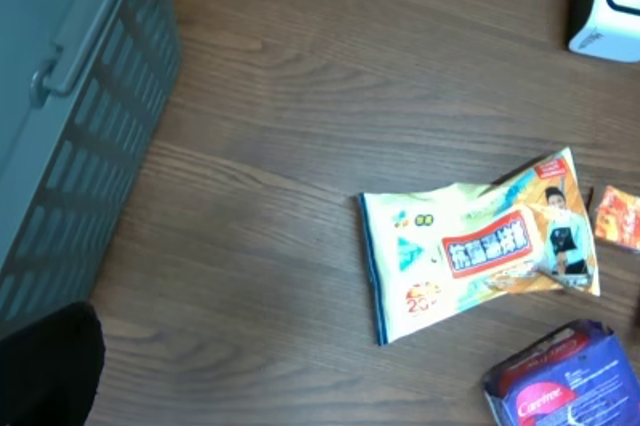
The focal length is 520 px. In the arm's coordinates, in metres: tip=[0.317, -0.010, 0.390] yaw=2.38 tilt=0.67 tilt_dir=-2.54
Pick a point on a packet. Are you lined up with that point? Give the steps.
Packet: at (472, 242)
Going straight down, the gripper lands at: (291, 267)
Error right in the picture ≈ 0.160 m
Error up in the picture ≈ 0.025 m
Picture right, in the arm's axes = (cos(yaw), sin(yaw)) = (cos(2.38), sin(2.38)) = (-0.724, 0.690)
Picture up, in the arm's axes = (-sin(yaw), cos(yaw)) = (-0.690, -0.724)
Move = error right × picture right + error up × picture up = 0.160 × (-0.724, 0.690) + 0.025 × (-0.690, -0.724) = (-0.133, 0.092) m
Target = tip + move = (0.317, -0.010) + (-0.133, 0.092) = (0.184, 0.082) m
Distance to move = √((-0.133)² + 0.092²) = 0.162 m
Lined up (within 0.02 m)? 0.162 ≥ 0.02, so no
